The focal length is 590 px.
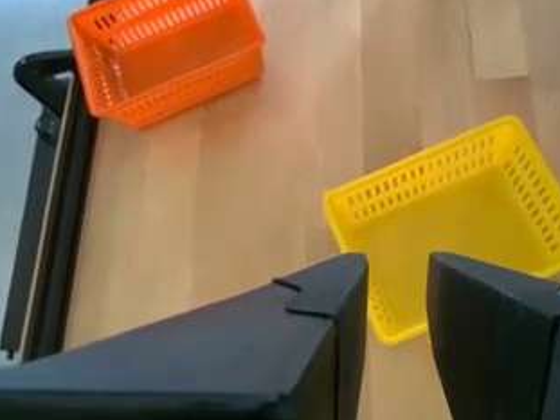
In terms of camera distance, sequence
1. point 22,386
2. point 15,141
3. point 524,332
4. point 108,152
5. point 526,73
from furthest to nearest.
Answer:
1. point 15,141
2. point 108,152
3. point 526,73
4. point 524,332
5. point 22,386

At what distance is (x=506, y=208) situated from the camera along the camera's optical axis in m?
0.435

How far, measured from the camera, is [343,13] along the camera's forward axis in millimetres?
534

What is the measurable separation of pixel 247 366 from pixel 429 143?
1.458ft

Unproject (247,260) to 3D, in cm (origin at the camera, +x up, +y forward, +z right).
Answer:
(-3.9, 47.2, -2.4)

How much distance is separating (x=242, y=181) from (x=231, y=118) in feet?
0.206

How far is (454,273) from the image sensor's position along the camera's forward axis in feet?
0.296

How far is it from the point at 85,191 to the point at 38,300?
0.098m

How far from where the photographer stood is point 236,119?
519mm

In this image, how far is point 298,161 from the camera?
492 mm

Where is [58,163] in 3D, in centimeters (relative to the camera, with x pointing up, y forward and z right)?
(4.2, 53.1, -19.2)

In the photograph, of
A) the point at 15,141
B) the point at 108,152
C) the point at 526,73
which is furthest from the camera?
the point at 15,141

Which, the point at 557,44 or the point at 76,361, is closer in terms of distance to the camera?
the point at 76,361

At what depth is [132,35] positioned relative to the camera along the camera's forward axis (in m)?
0.555

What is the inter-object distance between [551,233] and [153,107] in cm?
33.9

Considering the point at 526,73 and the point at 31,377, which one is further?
the point at 526,73

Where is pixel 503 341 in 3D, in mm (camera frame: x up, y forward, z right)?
(-17, 75, 29)

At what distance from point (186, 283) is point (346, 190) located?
0.507ft

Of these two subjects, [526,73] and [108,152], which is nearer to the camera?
[526,73]

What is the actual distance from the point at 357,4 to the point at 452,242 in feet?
0.806

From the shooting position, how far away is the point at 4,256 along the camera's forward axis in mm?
1465

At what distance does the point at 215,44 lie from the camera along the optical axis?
55.1cm

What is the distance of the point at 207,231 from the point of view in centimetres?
48.9
